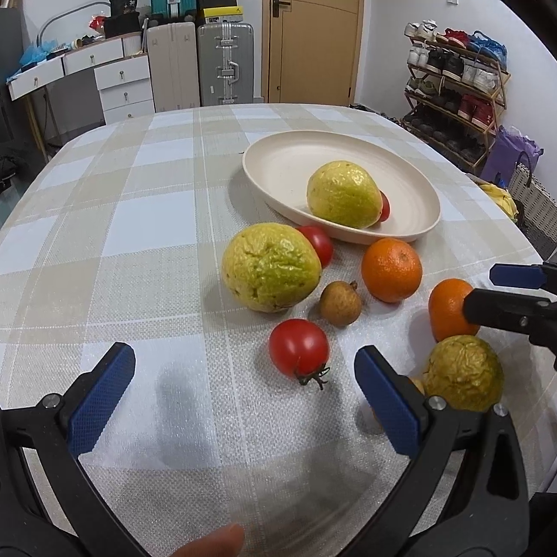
- Ignore everything else; how wide is the large yellow fruit near (271, 264)? Round it. Answer in a sentence.
- The estimated width of the large yellow fruit near (271, 264) is 5 centimetres.
- Quick one: the cream plate near (280, 163) or the orange near (390, 268), which is farther out from the camera? Answer in a sentence.
- Seen from the camera, of the orange near (390, 268) and the cream plate near (280, 163) the further one is the cream plate.
- The cream plate near (280, 163) to the orange near (390, 268), how far? Round it. Answer in a sentence.
- Taking depth into account, the cream plate near (280, 163) and the orange near (390, 268) are 20 centimetres apart.
- Distance of the large yellow fruit near (271, 264) relative to the small brown fruit near (339, 300)? Round it. Answer in a sentence.
- The large yellow fruit near (271, 264) lies at a distance from the small brown fruit near (339, 300) of about 5 centimetres.
